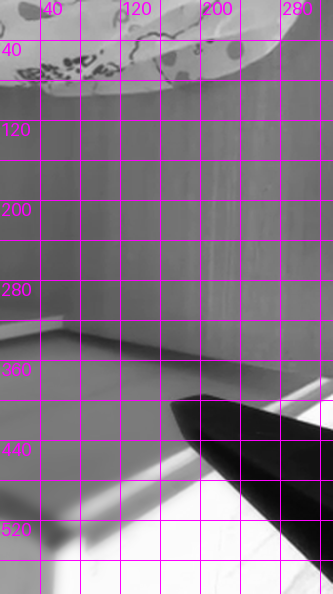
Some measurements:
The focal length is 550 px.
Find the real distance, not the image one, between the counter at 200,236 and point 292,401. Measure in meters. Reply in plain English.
Looks like 0.172 m.
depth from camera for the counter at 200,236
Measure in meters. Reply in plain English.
0.530 m, roughly.
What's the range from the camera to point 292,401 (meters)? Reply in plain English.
0.507 m, roughly.
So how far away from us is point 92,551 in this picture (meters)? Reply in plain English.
The camera is 0.299 m from point 92,551.
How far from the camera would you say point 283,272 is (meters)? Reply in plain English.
0.478 m from the camera.
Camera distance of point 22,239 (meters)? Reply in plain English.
Depth: 0.693 m.
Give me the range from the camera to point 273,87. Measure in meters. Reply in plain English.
Looks like 0.470 m.
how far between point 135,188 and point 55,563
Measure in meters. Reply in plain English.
Roughly 0.379 m.
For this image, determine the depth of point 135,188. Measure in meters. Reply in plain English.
Maybe 0.576 m.
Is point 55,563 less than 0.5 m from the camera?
yep
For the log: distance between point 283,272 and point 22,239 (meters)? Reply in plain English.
Roughly 0.354 m in a straight line.
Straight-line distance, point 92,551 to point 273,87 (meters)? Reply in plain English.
They're about 0.378 m apart.
